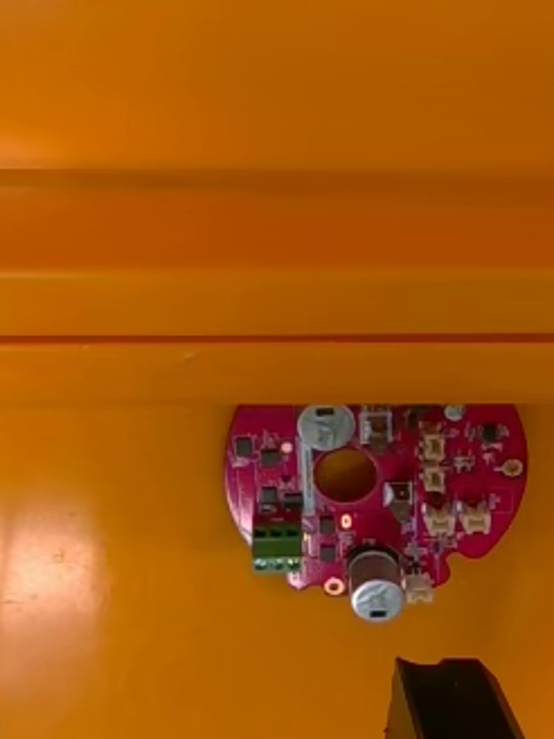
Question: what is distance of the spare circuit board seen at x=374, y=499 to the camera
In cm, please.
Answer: 28.3 centimetres

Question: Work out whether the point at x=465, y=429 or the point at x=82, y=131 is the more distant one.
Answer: the point at x=465, y=429

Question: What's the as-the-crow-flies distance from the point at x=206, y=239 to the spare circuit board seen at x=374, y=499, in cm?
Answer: 11.8 centimetres

